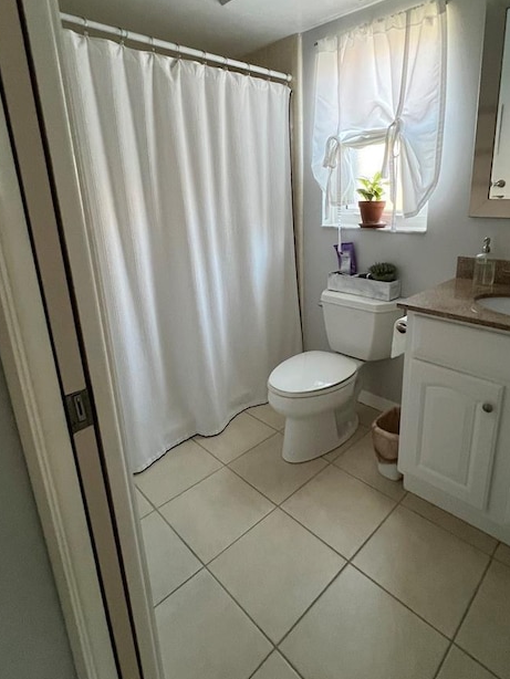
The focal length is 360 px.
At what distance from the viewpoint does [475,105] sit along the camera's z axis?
133cm

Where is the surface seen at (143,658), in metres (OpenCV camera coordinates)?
(-0.24, 0.70, 0.95)

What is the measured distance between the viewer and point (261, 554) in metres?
1.44

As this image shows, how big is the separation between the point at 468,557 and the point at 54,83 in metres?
1.76

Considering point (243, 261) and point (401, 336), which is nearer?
point (401, 336)

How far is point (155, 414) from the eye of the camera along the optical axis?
192 centimetres

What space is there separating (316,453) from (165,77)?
1.87 m

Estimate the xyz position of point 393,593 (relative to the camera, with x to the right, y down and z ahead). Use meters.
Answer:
(0.46, 0.81, 1.27)

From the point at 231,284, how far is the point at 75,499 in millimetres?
1410

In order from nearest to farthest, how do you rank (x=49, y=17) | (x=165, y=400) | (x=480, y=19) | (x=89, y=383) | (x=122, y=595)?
(x=49, y=17) < (x=89, y=383) < (x=122, y=595) < (x=480, y=19) < (x=165, y=400)

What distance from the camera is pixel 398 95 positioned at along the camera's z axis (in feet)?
4.84

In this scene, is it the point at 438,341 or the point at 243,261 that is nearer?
the point at 438,341

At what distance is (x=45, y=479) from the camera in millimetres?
686

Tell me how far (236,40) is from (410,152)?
1195mm

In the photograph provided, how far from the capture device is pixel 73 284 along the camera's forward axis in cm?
62

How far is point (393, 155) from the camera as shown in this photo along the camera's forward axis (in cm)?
157

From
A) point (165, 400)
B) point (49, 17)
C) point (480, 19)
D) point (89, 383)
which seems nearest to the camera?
point (49, 17)

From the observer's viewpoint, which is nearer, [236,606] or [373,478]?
[236,606]

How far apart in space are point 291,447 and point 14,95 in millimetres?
1656

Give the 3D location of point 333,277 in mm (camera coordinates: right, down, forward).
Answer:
(433, -352, 1898)

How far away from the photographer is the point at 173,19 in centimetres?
156

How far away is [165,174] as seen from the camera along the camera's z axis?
5.31 feet

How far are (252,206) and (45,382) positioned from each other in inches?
60.7
